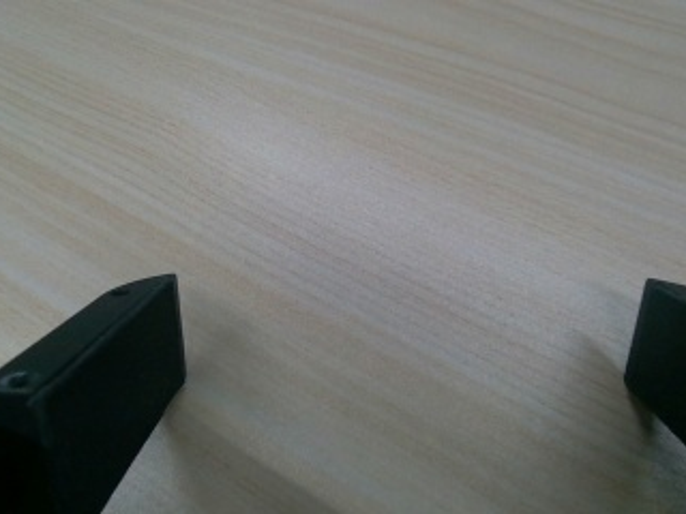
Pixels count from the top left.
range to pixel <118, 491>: 8.8cm
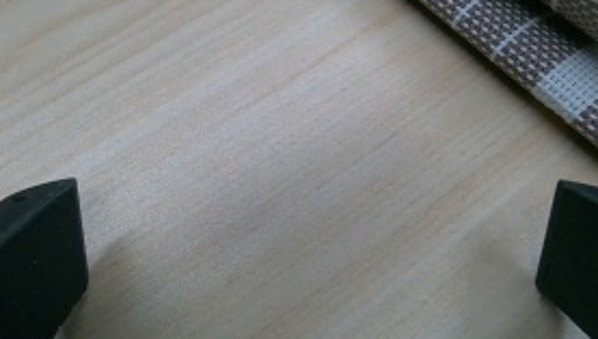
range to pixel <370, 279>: 9.8cm
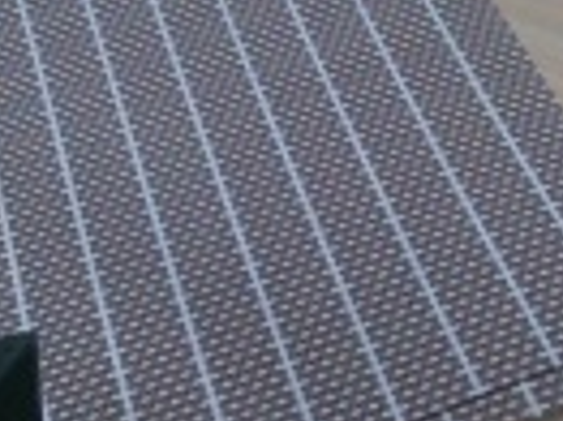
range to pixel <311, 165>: 17.1cm
